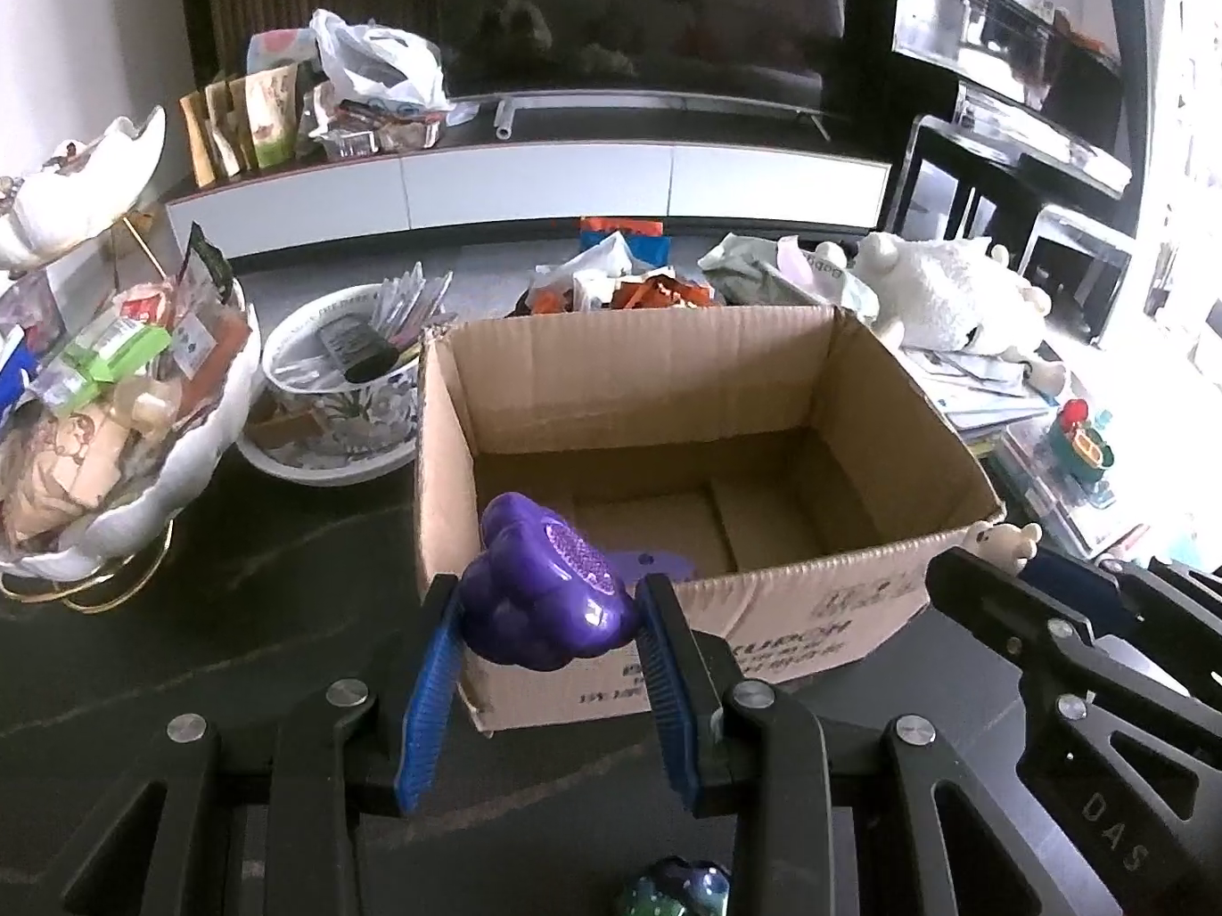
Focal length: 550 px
Input: need width of the purple flower-shaped toy
Output: 1.4 inches
Input: Who is nearer to the camera, the purple flower-shaped toy or the open cardboard box?
Output: The purple flower-shaped toy
Input: What's the as-the-crow-flies distance from the open cardboard box at x=887, y=400 to the purple flower-shaped toy at x=539, y=596?
Output: 9.3 inches
